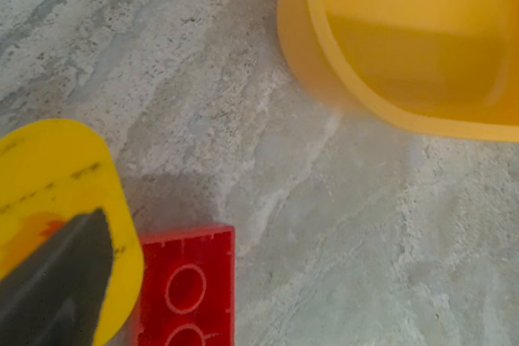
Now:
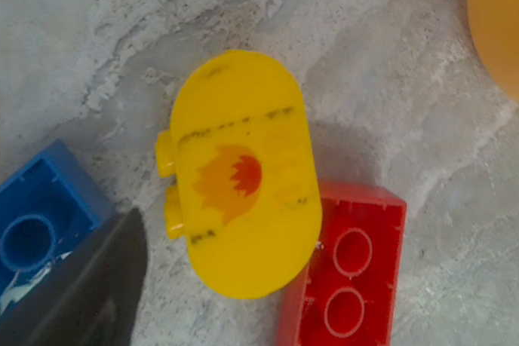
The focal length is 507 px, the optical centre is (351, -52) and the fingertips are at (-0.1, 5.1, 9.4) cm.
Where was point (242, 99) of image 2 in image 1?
[44, 167]
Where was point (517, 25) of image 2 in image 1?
[304, 39]
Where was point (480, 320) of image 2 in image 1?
[336, 324]
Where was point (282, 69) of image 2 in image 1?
[88, 130]
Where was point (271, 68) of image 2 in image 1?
[74, 130]
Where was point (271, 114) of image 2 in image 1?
[77, 174]
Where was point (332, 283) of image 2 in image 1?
[168, 325]
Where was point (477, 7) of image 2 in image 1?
[284, 33]
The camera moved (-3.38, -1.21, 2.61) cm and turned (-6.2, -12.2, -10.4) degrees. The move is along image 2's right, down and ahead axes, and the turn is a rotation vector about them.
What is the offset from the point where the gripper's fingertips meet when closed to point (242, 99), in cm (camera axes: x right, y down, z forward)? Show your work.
In image 1: (44, 167)
Lens distortion: small
Without the rotation = (44, 167) rotated by (6.2, 12.2, 10.4) degrees = (159, 45)
Parallax in x = 159 − 242 = -83 px
Pixels from centre = 159 − 351 = -192 px
Depth = (focal length × move right − pixels from centre × move ahead) / parallax = (507 × (-3.38) − (-192) × 2.61) / (-83) = (-1713.66 − (-501.12)) / (-83) = -1212.54 / (-83) = 14.6 cm
Right of the camera ≈ -3.1 cm
Down from the camera ≈ 4.0 cm
From the fingertips = (right, down, depth) − fingertips = (-3.1, 4.0, 14.6) − (-0.1, 5.1, 9.4) = (-3.0, -1.1, 5.2) cm
Would closing now pinch that exact spot? no
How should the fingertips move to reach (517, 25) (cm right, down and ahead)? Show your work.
In image 1: (304, 39)
Lens distortion: small
Without the rotation = (304, 39) rotated by (6.2, 12.2, 10.4) degrees = (401, -17)
Parallax in x = 401 − 517 = -116 px
Pixels from centre = 401 − 351 = 50 px
Depth = (focal length × move right − pixels from centre × move ahead) / parallax = (507 × (-3.38) − 50 × 2.61) / (-116) = (-1713.66 − 130.5) / (-116) = -1844.16 / (-116) = 15.9 cm
Right of the camera ≈ 5.2 cm
Down from the camera ≈ 2.2 cm
From the fingertips = (right, down, depth) − fingertips = (5.2, 2.2, 15.9) − (-0.1, 5.1, 9.4) = (5.3, -2.9, 6.5) cm
Would closing now pinch that exact spot? no
